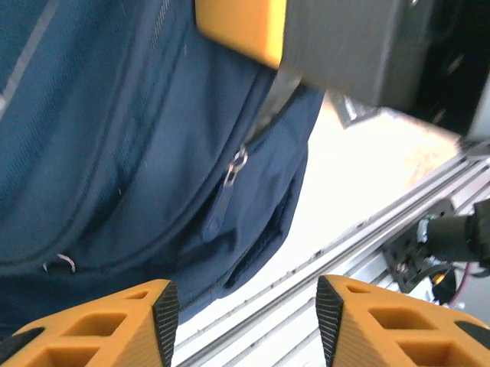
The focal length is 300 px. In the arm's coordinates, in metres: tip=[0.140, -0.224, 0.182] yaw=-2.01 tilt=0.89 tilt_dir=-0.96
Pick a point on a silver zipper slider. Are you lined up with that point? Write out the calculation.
Silver zipper slider: at (240, 158)
Going straight down, the gripper lands at: (131, 276)
Error right in the image ≈ 0.014 m
Error up in the image ≈ 0.055 m
Image right, in the arm's axes = (cos(yaw), sin(yaw)) = (cos(-2.01), sin(-2.01)) = (-0.425, -0.905)
Image up, in the arm's axes = (-sin(yaw), cos(yaw)) = (0.905, -0.425)
Move = error right × image right + error up × image up = 0.014 × (-0.425, -0.905) + 0.055 × (0.905, -0.425) = (0.044, -0.036) m
Target = tip + move = (0.140, -0.224) + (0.044, -0.036) = (0.184, -0.260) m
Length of the move = √(0.044² + (-0.036)²) = 0.057 m
Lined up (within 0.02 m)? 0.057 ≥ 0.02, so no
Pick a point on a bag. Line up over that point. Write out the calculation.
Bag: at (128, 112)
Going straight down, the gripper lands at: (131, 276)
Error right in the image ≈ -0.037 m
Error up in the image ≈ 0.062 m
Image right, in the arm's axes = (cos(yaw), sin(yaw)) = (cos(-2.01), sin(-2.01)) = (-0.425, -0.905)
Image up, in the arm's axes = (-sin(yaw), cos(yaw)) = (0.905, -0.425)
Move = error right × image right + error up × image up = -0.037 × (-0.425, -0.905) + 0.062 × (0.905, -0.425) = (0.072, 0.007) m
Target = tip + move = (0.140, -0.224) + (0.072, 0.007) = (0.212, -0.217) m
Length of the move = √(0.072² + 0.007²) = 0.072 m
Lined up before moving (within 0.02 m)? 0.072 ≥ 0.02, so no
